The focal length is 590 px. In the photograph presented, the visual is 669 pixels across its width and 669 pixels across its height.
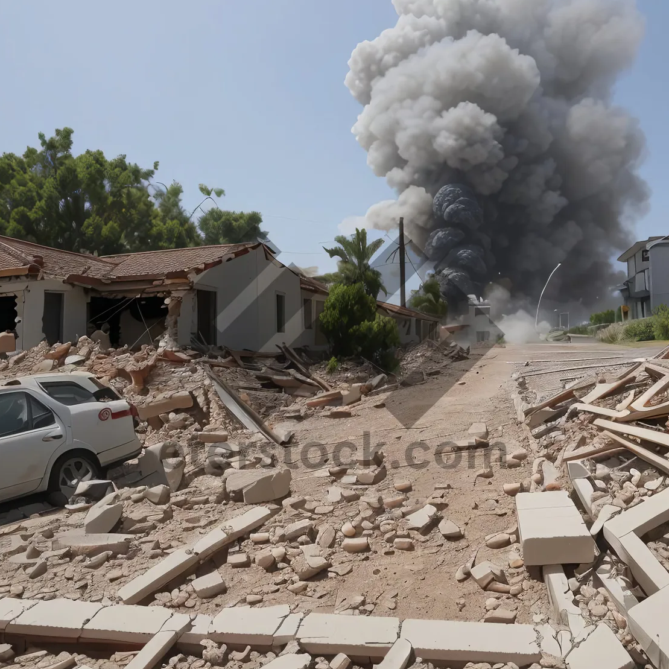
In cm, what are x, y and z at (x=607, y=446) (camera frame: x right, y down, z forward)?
(284, 116, 614)

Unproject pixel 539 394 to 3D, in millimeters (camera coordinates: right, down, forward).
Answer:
(3569, 1051, 10287)

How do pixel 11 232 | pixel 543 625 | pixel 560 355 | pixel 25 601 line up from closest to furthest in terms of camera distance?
1. pixel 543 625
2. pixel 25 601
3. pixel 560 355
4. pixel 11 232

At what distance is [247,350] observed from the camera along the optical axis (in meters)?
18.2

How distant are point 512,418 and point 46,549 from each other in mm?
6966

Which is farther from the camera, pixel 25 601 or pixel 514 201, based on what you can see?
pixel 514 201

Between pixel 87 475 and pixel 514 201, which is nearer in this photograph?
pixel 87 475

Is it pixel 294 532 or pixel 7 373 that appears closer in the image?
pixel 294 532

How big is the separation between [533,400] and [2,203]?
94.5 ft

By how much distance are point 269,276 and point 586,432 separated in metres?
14.5

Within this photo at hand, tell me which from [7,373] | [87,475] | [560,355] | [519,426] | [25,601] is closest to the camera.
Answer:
[25,601]

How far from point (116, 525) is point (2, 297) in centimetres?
1361

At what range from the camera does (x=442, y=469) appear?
23.9 feet

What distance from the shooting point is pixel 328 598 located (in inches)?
174

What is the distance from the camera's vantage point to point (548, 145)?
6730 centimetres

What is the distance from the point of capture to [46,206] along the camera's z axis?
28852mm

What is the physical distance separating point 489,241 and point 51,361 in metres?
57.6

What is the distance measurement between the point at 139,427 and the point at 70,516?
200 inches

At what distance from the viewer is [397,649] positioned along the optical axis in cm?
350

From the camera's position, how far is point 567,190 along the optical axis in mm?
68990

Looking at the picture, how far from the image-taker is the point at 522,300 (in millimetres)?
66170

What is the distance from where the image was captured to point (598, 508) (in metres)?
4.83

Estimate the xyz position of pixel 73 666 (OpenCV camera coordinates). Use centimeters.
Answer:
(-170, 217, 382)
